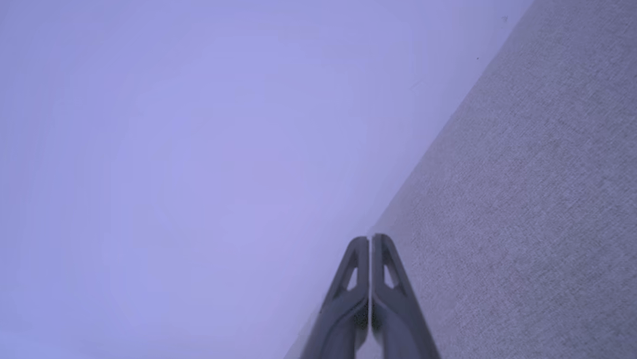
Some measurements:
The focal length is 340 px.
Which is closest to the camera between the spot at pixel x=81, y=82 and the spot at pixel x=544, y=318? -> the spot at pixel x=544, y=318
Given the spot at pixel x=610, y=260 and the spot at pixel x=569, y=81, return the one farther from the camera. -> the spot at pixel x=569, y=81
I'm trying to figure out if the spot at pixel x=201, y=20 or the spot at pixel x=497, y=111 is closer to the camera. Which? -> the spot at pixel x=497, y=111
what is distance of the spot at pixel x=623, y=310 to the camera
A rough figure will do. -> about 13 centimeters
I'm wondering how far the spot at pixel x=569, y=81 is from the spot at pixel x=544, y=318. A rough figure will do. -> about 17 centimeters
